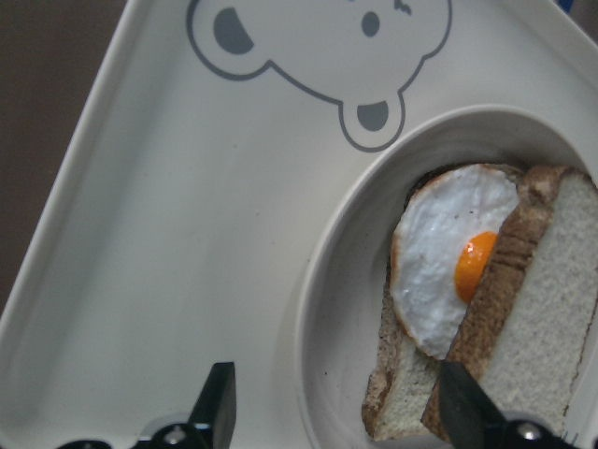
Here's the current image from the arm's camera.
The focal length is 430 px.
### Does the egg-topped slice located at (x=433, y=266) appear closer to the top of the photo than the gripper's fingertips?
Yes

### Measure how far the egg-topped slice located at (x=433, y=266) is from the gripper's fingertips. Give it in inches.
3.4 inches

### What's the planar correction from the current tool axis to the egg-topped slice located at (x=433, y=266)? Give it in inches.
Right by 2.1 inches and up by 1.2 inches

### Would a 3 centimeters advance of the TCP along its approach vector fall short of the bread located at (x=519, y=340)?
Yes

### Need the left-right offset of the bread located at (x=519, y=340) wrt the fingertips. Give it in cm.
Right by 9.7 centimeters

